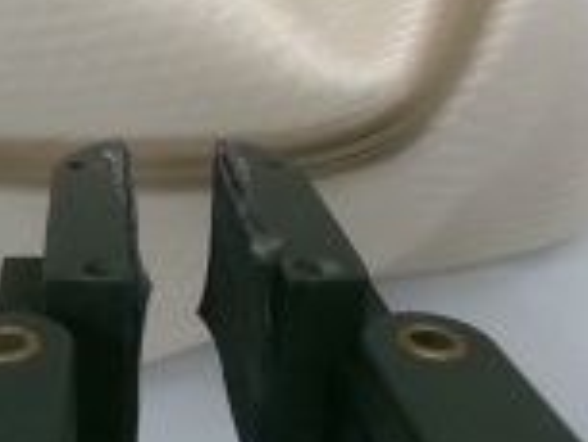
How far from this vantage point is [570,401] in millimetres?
193

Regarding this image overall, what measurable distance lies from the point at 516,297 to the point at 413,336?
5.33 inches

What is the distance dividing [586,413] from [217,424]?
0.077 metres

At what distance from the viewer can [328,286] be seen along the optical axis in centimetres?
7.8

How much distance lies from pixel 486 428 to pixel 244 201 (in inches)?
1.41

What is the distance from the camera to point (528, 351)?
0.199m

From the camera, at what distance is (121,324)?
0.248 feet

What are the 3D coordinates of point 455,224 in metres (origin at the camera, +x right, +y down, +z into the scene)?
(0.035, 0.001, 0.198)

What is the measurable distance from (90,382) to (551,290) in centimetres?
15.2

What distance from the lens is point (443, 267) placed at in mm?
206

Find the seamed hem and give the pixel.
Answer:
(440,90)

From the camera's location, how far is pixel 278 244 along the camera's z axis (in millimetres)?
83

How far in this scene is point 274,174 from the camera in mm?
96

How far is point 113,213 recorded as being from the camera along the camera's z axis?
8.7 centimetres

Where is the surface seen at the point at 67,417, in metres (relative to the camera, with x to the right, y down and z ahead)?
(-0.017, 0.015, 0.062)
